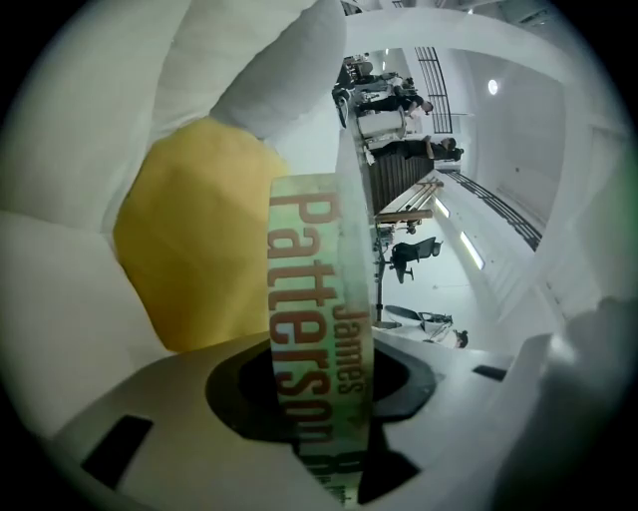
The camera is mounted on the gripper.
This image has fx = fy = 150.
Operator: Guess how far point (223, 181) is from the lens. A rough figure will do. Answer in a sentence.
Robot: It's about 19 centimetres away.
Operator: Find the distance between point (426, 282) and the camera. A rough figure will do. Answer in a sentence.
Robot: I'd estimate 306 centimetres.
Operator: What is the depth value of point (444, 191)? A rough figure will do. Answer in a sentence.
Robot: The depth is 407 centimetres.
Operator: Which is the more faraway one, point (192, 284) or point (429, 255)? Answer in a sentence.
Robot: My answer is point (429, 255).
